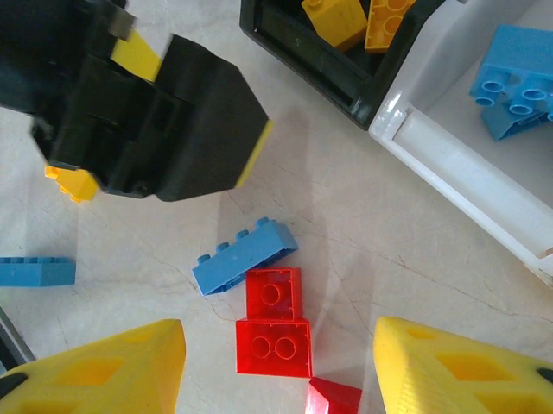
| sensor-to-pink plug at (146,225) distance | not in this picture |
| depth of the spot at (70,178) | 29.1 cm |
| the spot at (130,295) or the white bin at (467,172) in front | the white bin at (467,172) |
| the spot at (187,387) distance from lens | 24.4 cm |
